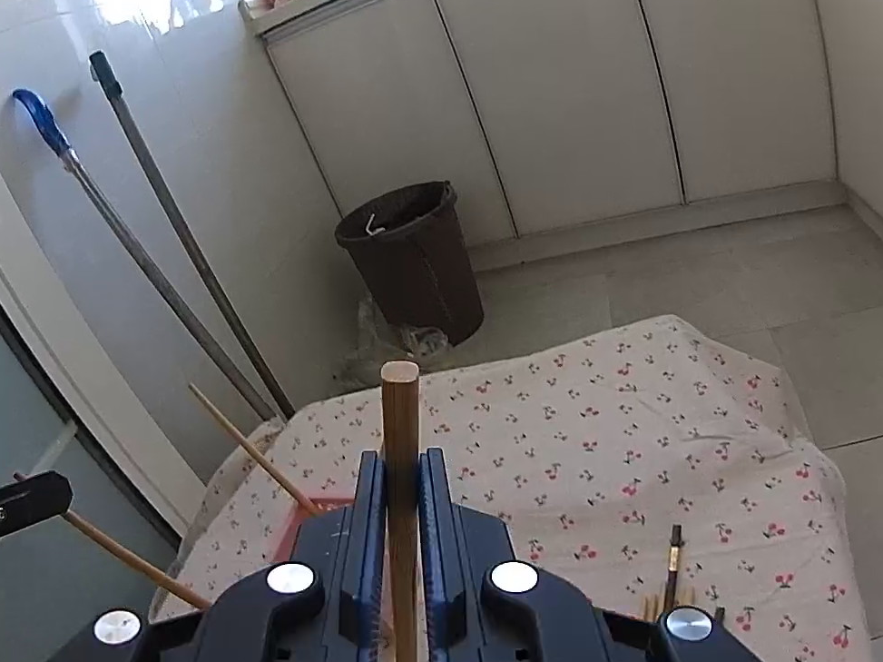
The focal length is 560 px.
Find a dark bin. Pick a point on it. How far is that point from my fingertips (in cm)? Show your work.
Where the fingertips would meet: at (407, 488), depth ≈ 12.9 cm
Dark bin: at (414, 263), depth ≈ 106.2 cm
Ahead = object depth - fingertip depth = 106.2 - 12.9 = 93.3 cm
Right of the fingertips ≈ 2.1 cm
Down from the fingertips ≈ -17.0 cm
Distance = √(ahead² + right² + down²) = √(93.3² + 2.1² + (-17.0)²) = 94.9 cm
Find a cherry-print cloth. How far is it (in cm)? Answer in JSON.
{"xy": [605, 439], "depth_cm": 47.2}
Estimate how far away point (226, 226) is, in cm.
96.0
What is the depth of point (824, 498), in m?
0.33
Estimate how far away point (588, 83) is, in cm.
103.0
